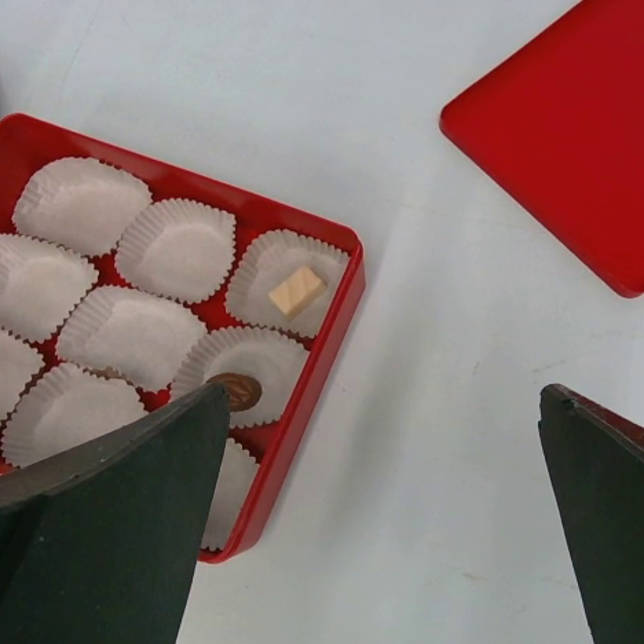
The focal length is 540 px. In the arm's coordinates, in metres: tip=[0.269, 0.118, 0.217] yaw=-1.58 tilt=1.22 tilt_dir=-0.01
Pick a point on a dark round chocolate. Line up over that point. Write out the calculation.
Dark round chocolate: at (244, 388)
Spot straight below the gripper: (389, 465)
Gap right in the picture: about -0.089 m
Gap up in the picture: about 0.045 m
Picture right, in the arm's axes = (cos(yaw), sin(yaw)) = (cos(-1.58), sin(-1.58)) = (-0.009, -1.000)
Picture up, in the arm's axes = (-sin(yaw), cos(yaw)) = (1.000, -0.009)
Move = gap right * picture right + gap up * picture up = -0.089 * (-0.009, -1.000) + 0.045 * (1.000, -0.009) = (0.046, 0.089) m
New position = tip + move = (0.269, 0.118) + (0.046, 0.089) = (0.315, 0.207) m
Distance to move = sqrt(0.046^2 + 0.089^2) = 0.100 m
Lined up already (within 0.02 m)? 0.100 >= 0.02, so no
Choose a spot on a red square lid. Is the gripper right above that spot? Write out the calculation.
Red square lid: at (632, 123)
Spot straight below the gripper: (389, 465)
Gap right in the picture: about 0.189 m
Gap up in the picture: about 0.253 m
Picture right, in the arm's axes = (cos(yaw), sin(yaw)) = (cos(-1.58), sin(-1.58)) = (-0.009, -1.000)
Picture up, in the arm's axes = (-sin(yaw), cos(yaw)) = (1.000, -0.009)
Move = gap right * picture right + gap up * picture up = 0.189 * (-0.009, -1.000) + 0.253 * (1.000, -0.009) = (0.251, -0.191) m
New position = tip + move = (0.269, 0.118) + (0.251, -0.191) = (0.520, -0.073) m
Distance to move = sqrt(0.251^2 + (-0.191)^2) = 0.315 m
Lined up (within 0.02 m)? 0.315 >= 0.02, so no
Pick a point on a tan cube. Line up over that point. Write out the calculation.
Tan cube: at (292, 296)
Spot straight below the gripper: (389, 465)
Gap right in the picture: about -0.063 m
Gap up in the picture: about 0.106 m
Picture right, in the arm's axes = (cos(yaw), sin(yaw)) = (cos(-1.58), sin(-1.58)) = (-0.009, -1.000)
Picture up, in the arm's axes = (-sin(yaw), cos(yaw)) = (1.000, -0.009)
Move = gap right * picture right + gap up * picture up = -0.063 * (-0.009, -1.000) + 0.106 * (1.000, -0.009) = (0.107, 0.062) m
New position = tip + move = (0.269, 0.118) + (0.107, 0.062) = (0.376, 0.180) m
Distance to move = sqrt(0.107^2 + 0.062^2) = 0.124 m
Lined up already (within 0.02 m)? 0.124 >= 0.02, so no
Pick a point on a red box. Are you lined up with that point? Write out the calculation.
Red box: at (24, 143)
Spot straight below the gripper: (389, 465)
Gap right in the picture: about -0.241 m
Gap up in the picture: about 0.204 m
Picture right, in the arm's axes = (cos(yaw), sin(yaw)) = (cos(-1.58), sin(-1.58)) = (-0.009, -1.000)
Picture up, in the arm's axes = (-sin(yaw), cos(yaw)) = (1.000, -0.009)
Move = gap right * picture right + gap up * picture up = -0.241 * (-0.009, -1.000) + 0.204 * (1.000, -0.009) = (0.206, 0.239) m
New position = tip + move = (0.269, 0.118) + (0.206, 0.239) = (0.475, 0.357) m
Distance to move = sqrt(0.206^2 + 0.239^2) = 0.316 m
Lined up (within 0.02 m)? 0.316 >= 0.02, so no
